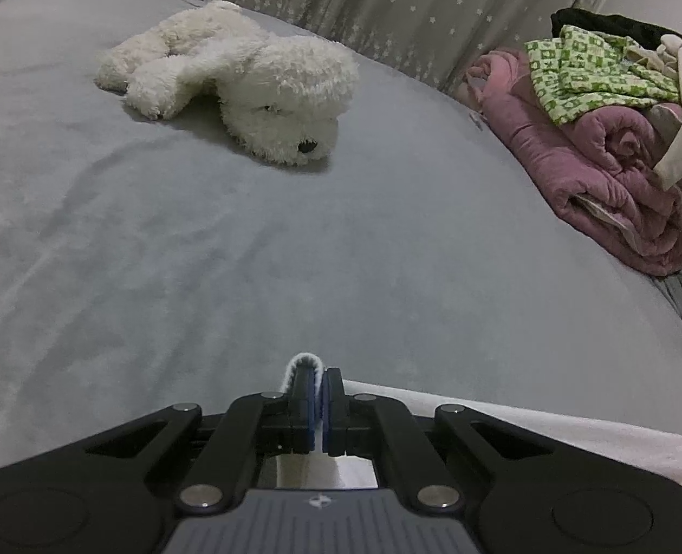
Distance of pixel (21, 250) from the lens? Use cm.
16.5 centimeters
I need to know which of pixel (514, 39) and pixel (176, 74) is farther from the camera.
pixel (514, 39)
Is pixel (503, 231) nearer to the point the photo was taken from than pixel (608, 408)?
no
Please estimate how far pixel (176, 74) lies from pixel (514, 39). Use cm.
231.4 centimeters
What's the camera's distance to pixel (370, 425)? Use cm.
9.9 centimeters
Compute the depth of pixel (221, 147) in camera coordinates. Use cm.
33.0 centimeters
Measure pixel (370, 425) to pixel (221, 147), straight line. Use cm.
29.8 centimeters
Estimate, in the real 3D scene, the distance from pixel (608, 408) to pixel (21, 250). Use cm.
47.5 centimeters
